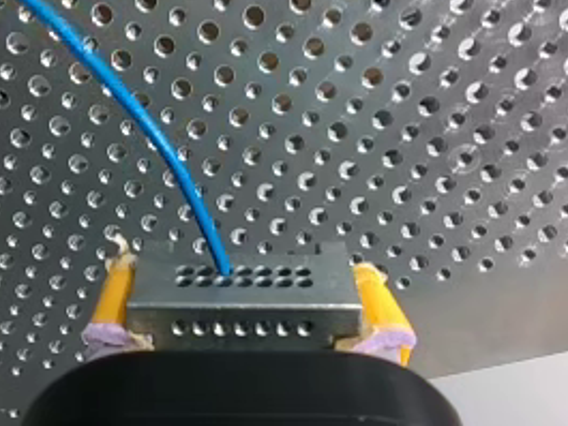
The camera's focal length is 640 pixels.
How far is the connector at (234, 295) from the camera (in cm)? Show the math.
Actual size ≈ 4.0 cm
Edge pixels: (127, 295), (356, 295)
Size in pixels = 356 − 127 = 229 px
Depth = focal length × actual size ÷ size in pixels = 640 × 4.0 ÷ 229 = 11.2 cm
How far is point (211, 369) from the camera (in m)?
0.09
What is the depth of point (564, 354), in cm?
34.3
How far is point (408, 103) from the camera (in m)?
0.28
